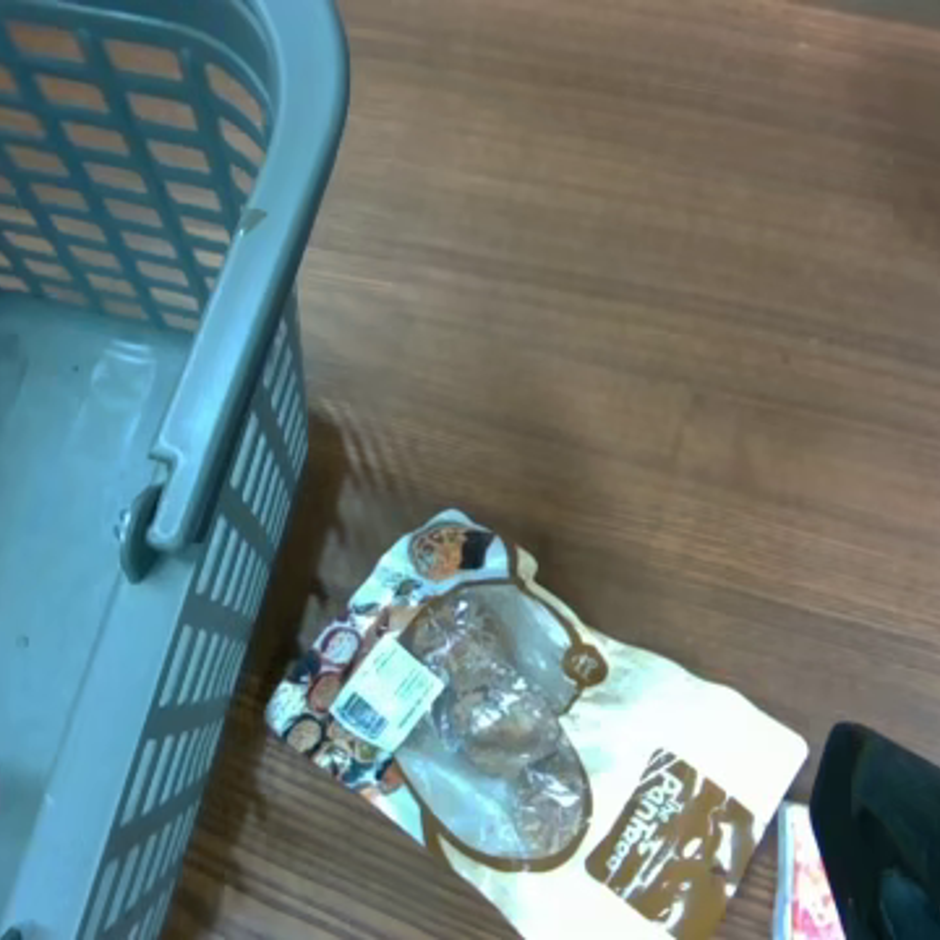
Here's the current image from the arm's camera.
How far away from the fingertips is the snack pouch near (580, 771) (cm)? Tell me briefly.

33.7 cm from the fingertips.

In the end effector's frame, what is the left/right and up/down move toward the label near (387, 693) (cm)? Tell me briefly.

Shift 0.3 cm left and 21.0 cm down.

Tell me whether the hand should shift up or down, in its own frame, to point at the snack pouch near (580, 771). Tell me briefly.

It's down.

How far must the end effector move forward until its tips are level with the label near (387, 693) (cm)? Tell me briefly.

Still 25.7 cm.

